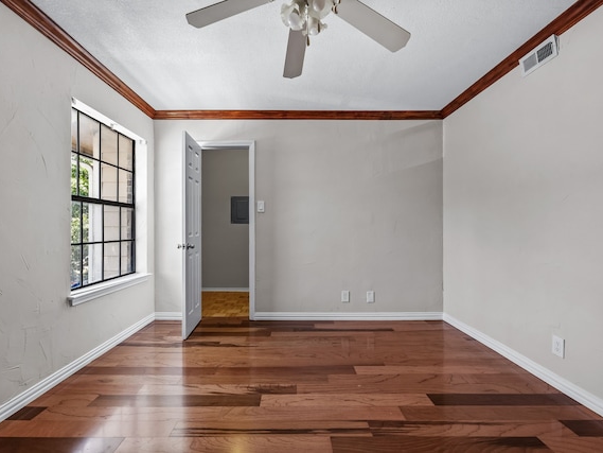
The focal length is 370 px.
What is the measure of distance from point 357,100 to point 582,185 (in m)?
2.11

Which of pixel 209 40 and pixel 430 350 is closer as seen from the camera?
pixel 209 40

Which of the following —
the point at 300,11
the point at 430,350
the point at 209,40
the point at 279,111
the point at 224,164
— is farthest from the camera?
the point at 224,164

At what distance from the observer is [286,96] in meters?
3.58

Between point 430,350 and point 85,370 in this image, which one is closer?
point 85,370

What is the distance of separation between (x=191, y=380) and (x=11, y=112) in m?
1.93

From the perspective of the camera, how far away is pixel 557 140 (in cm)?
241

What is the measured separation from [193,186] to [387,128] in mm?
2189

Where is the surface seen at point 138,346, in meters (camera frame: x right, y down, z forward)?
(-1.41, 1.03, 3.16)

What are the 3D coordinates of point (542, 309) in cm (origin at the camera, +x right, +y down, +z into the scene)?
(163, 56, 257)

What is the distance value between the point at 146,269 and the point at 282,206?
5.22 ft

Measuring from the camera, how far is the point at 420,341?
3.37 meters

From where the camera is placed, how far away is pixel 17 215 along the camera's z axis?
81.0 inches

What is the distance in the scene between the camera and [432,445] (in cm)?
177

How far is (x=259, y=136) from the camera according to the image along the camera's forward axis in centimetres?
409

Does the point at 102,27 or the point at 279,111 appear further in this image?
the point at 279,111

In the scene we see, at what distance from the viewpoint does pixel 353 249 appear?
4.10 m

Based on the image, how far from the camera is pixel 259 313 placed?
407cm

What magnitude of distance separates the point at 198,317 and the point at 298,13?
3220 millimetres

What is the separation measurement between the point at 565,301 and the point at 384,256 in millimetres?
1899

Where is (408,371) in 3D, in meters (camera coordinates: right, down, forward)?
(0.75, 1.03, 2.65)

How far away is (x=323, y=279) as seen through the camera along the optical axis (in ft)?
13.4

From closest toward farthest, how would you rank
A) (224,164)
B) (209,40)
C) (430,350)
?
1. (209,40)
2. (430,350)
3. (224,164)
